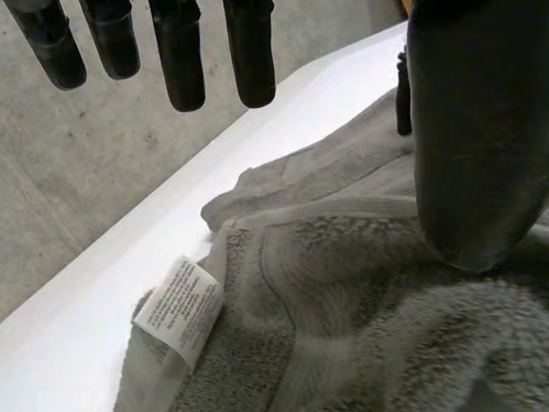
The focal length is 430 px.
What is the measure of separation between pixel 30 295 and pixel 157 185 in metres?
0.264

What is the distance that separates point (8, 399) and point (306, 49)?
92.7 centimetres

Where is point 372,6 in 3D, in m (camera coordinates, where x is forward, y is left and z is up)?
(1.267, -0.286, 0.585)

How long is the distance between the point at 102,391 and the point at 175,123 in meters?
0.561

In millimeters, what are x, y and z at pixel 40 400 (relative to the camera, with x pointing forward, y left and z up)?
(325, 182, -151)

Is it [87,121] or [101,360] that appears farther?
[87,121]

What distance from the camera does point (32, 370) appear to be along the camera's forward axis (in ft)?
1.244

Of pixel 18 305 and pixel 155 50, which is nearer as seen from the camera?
pixel 18 305

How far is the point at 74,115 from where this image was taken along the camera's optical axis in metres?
0.651

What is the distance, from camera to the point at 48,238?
2.015 ft

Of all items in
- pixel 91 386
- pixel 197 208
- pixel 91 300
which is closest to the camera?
pixel 91 386

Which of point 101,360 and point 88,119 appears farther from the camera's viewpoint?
point 88,119

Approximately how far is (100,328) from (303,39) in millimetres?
863

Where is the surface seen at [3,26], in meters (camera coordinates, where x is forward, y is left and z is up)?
(0.589, 0.388, 0.257)

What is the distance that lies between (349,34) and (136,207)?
79.3cm

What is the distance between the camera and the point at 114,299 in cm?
42.3

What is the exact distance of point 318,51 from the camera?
1075 mm

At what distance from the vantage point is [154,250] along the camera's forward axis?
0.488m

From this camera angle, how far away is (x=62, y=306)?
485mm

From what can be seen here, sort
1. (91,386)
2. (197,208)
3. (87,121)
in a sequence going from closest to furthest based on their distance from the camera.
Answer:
1. (91,386)
2. (197,208)
3. (87,121)

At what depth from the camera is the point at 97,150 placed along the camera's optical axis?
0.672 metres

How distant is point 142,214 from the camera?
25.53 inches

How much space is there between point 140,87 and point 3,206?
0.970 ft
